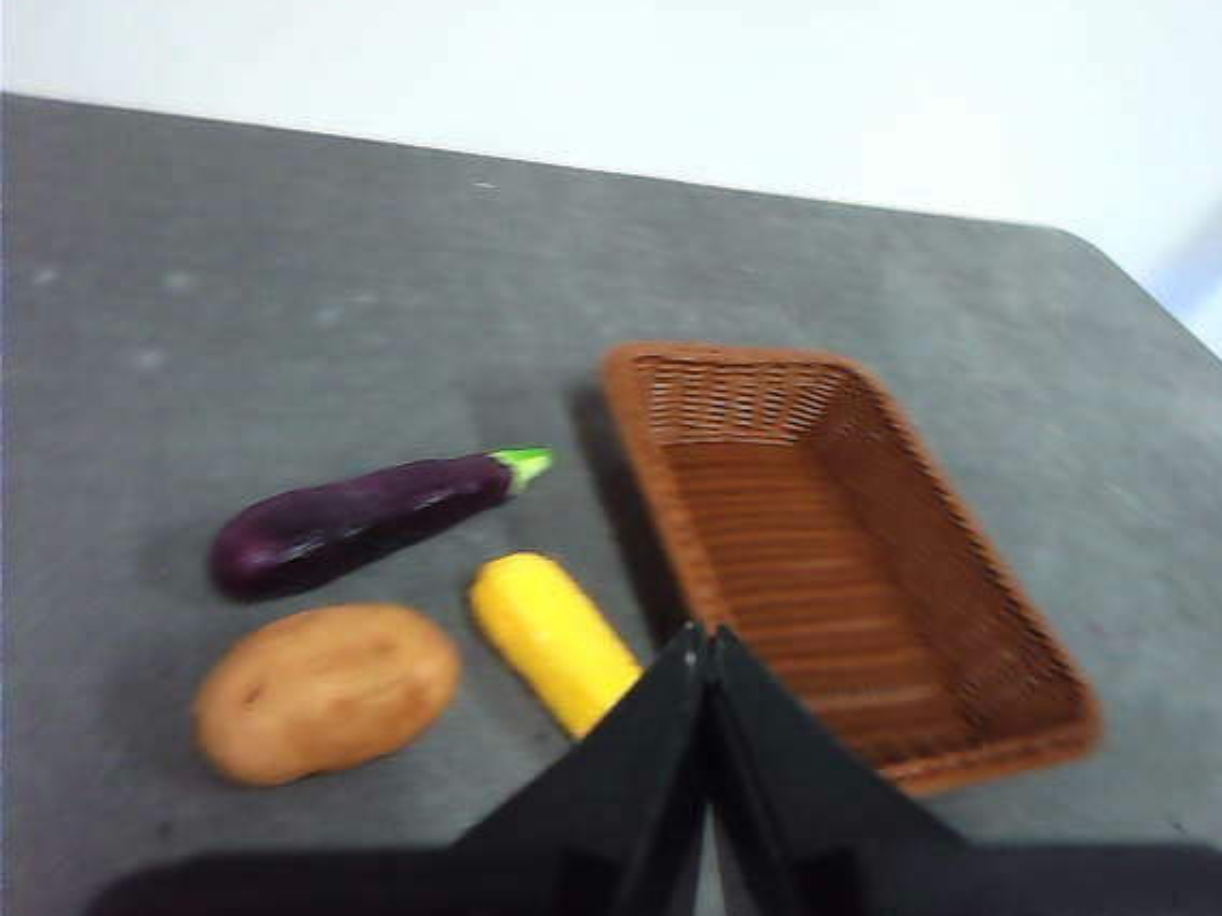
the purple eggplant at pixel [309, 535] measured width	36mm
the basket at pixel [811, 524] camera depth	599mm
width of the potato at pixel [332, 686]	60mm
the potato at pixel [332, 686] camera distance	355mm
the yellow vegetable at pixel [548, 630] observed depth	430mm
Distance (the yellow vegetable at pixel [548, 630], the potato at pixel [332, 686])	100mm
